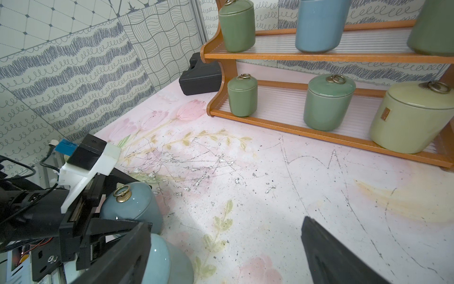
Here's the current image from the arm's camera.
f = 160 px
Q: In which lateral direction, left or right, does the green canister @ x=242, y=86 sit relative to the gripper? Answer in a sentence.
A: With the gripper as reference, the green canister @ x=242, y=86 sits to the right.
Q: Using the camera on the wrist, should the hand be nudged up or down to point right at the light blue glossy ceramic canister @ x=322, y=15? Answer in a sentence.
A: In the gripper's camera frame, the direction toward the light blue glossy ceramic canister @ x=322, y=15 is up.
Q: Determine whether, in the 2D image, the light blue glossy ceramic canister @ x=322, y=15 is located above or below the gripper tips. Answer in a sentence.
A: In the 2D image, the light blue glossy ceramic canister @ x=322, y=15 is above the gripper tips.
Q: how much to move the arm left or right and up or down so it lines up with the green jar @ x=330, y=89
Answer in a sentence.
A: The planar move that aligns the end effector with the green jar @ x=330, y=89 is 19.3 cm right and 3.3 cm up.
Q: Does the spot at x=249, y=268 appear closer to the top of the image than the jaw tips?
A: No.
